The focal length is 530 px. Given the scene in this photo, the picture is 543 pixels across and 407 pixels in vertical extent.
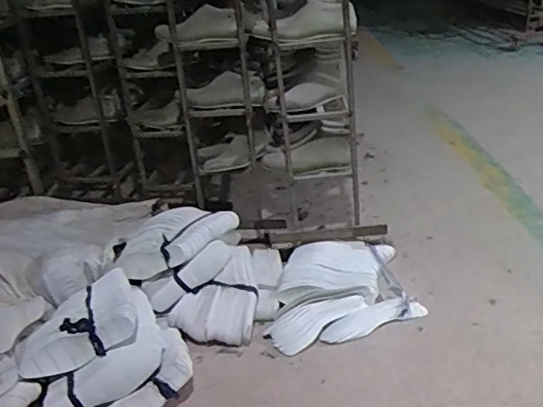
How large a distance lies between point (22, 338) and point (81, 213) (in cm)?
70.3

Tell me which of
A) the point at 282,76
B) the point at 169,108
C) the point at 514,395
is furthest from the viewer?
the point at 169,108

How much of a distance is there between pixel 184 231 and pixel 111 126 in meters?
0.792

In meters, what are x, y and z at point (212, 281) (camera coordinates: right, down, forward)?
(-0.166, 0.222, 1.501)

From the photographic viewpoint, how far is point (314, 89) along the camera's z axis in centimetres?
159.0

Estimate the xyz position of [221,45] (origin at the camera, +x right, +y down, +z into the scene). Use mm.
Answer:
(-158, -494, 1657)

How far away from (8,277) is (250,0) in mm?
1138

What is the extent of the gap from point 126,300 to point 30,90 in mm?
1456

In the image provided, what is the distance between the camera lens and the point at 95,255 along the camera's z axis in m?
1.608

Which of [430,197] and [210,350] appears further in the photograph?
[430,197]

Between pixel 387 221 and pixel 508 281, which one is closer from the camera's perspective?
pixel 508 281

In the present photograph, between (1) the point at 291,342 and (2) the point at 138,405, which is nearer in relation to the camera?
(2) the point at 138,405

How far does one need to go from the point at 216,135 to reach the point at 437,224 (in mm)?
873

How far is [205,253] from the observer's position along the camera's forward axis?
1475mm

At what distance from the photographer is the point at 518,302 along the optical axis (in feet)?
4.949

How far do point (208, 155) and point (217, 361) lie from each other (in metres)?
0.738

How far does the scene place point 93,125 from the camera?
6.887 ft

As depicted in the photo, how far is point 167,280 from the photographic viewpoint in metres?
1.500

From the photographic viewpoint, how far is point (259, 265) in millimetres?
1680

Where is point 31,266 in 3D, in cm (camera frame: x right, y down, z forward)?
(-71.4, 18.7, 157.7)

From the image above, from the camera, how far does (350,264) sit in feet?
5.344

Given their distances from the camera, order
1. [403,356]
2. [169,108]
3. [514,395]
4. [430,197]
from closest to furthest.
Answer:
[514,395] → [403,356] → [169,108] → [430,197]

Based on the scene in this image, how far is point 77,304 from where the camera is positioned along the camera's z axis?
1.358 meters
